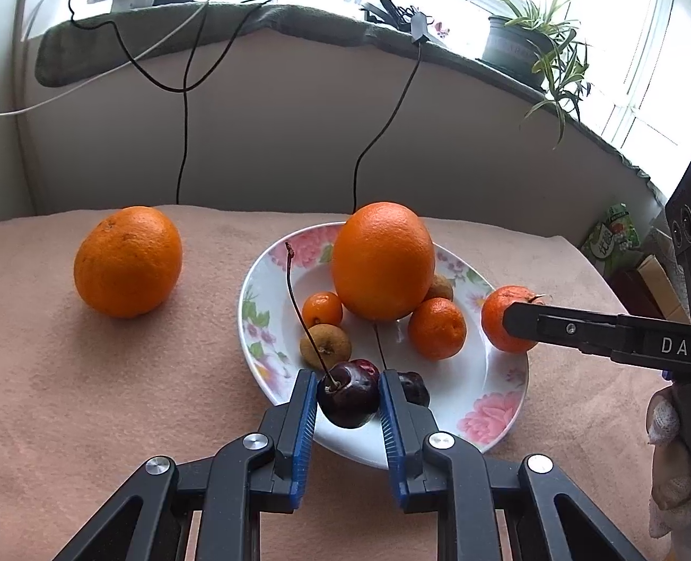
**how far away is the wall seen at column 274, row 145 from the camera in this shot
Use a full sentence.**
The camera sees the wall seen at column 274, row 145 at a depth of 37.0 centimetres.

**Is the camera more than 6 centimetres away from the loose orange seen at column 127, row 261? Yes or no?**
yes

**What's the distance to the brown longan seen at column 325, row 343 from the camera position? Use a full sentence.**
Measured from the camera, the brown longan seen at column 325, row 343 is 16.5 centimetres away.

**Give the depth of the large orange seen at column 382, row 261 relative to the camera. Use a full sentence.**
The z-distance from the camera to the large orange seen at column 382, row 261 is 17.5 centimetres.

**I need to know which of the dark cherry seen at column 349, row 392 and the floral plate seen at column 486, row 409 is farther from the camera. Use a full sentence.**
Of the dark cherry seen at column 349, row 392 and the floral plate seen at column 486, row 409, the one with the larger depth is the floral plate.

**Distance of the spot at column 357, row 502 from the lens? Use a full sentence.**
From where the picture was taken, the spot at column 357, row 502 is about 12.7 centimetres away.

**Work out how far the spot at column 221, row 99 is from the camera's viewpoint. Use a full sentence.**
The estimated depth of the spot at column 221, row 99 from the camera is 31.4 centimetres.

